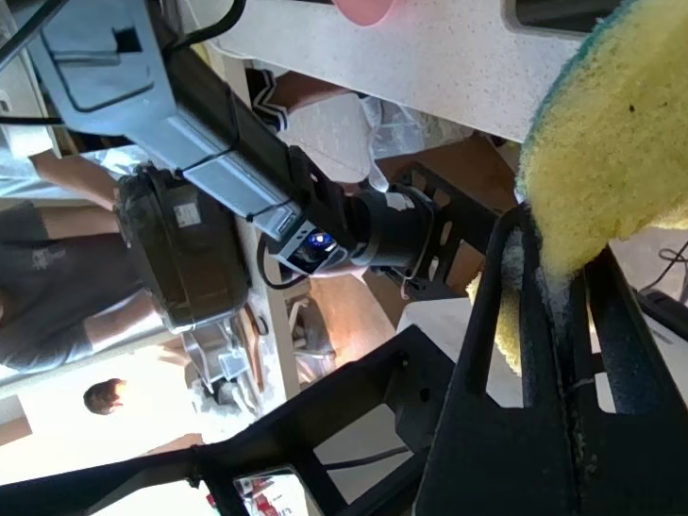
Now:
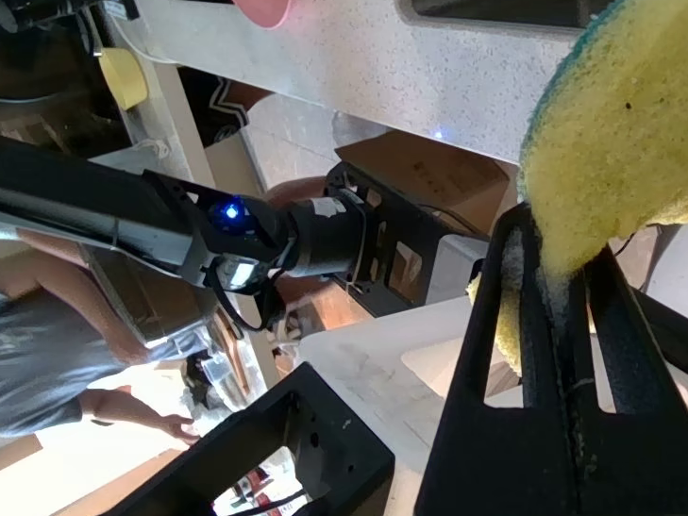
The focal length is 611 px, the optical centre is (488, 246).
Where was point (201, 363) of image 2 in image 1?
[218, 357]
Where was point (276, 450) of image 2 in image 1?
[374, 407]
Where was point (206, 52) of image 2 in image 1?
[285, 48]
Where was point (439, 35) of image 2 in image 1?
[544, 43]
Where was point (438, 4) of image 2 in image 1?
[541, 17]
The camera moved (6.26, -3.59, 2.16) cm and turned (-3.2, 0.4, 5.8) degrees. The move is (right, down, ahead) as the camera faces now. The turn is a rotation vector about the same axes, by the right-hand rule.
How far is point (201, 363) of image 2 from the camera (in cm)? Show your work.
Match in image 1: (218, 357)
Lens distortion: small
With the camera's turn undone = (218, 357) rotated by (3.2, -0.4, -5.8) degrees = (226, 349)
Shift in x = 226 - 201 = 25 px
Pixels from centre = 226 - 488 = -262 px
Depth = (focal length * move right - pixels from centre * move ahead) / shift = (611 * 6.26 - (-262) * 2.16) / 25 = (3824.86 - (-565.92)) / 25 = 4390.78 / 25 = 175.6 cm
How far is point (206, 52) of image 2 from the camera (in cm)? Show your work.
Match in image 1: (285, 48)
Lens distortion: small
With the camera's turn undone = (285, 48) rotated by (3.2, -0.4, -5.8) degrees = (255, 31)
Shift in x = 255 - 206 = 49 px
Pixels from centre = 255 - 488 = -233 px
Depth = (focal length * move right - pixels from centre * move ahead) / shift = (611 * 6.26 - (-233) * 2.16) / 49 = (3824.86 - (-503.28)) / 49 = 4328.14 / 49 = 88.3 cm
